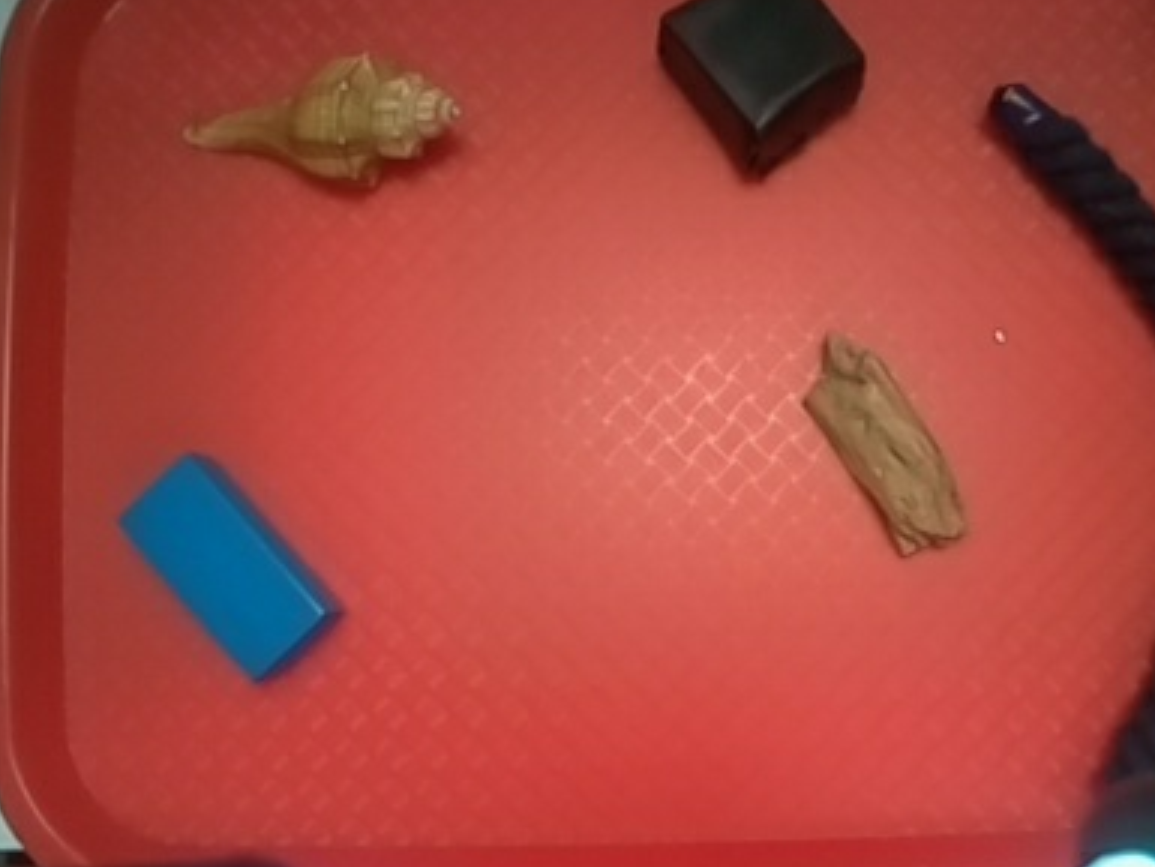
[request] What does the wood chip at 889,448 measure lengthwise, in millimeters? No need to be exact. Leave out the unit.
[reply] 62
[request] Can I get the width of the wood chip at 889,448, in millimeters? No need to be exact. Leave out the unit.
[reply] 25
[request] Distance between the red tray at 559,835 and the wood chip at 889,448 please
Give it in millimeters. No need to be exact. Leave out the unit.
[reply] 141
